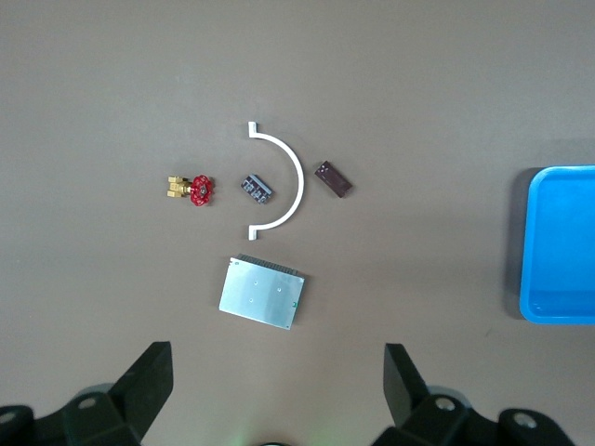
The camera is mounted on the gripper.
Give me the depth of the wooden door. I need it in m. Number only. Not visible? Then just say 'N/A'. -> N/A
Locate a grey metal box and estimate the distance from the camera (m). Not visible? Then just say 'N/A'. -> 264,295, 0.621 m
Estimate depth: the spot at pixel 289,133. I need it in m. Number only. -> 0.610
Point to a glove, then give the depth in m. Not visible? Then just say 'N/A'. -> N/A
